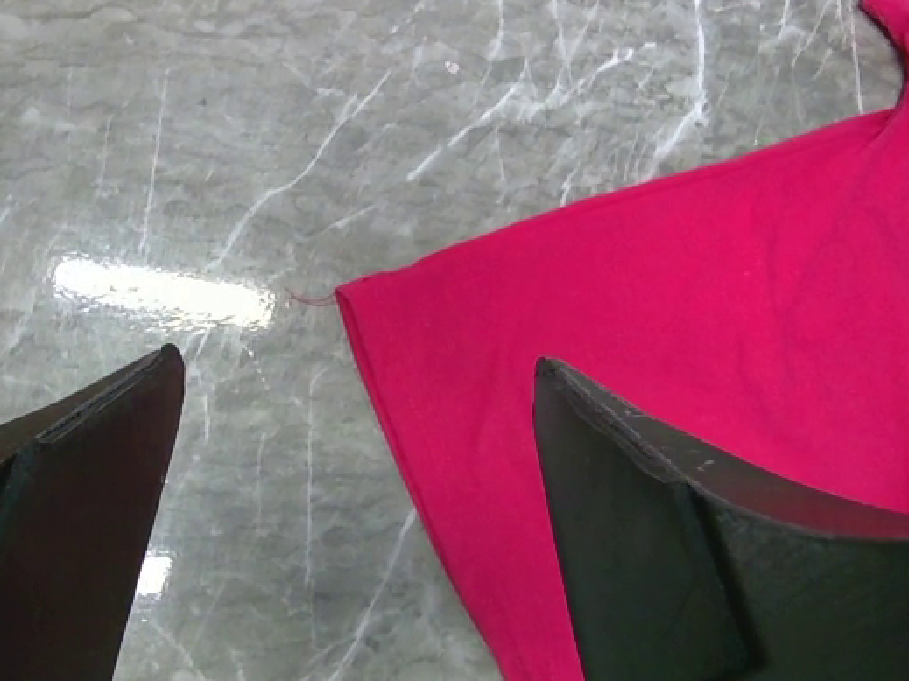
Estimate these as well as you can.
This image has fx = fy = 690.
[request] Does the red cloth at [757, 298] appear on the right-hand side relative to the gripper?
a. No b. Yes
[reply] b. Yes
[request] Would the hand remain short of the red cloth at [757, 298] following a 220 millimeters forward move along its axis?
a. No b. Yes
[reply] a. No
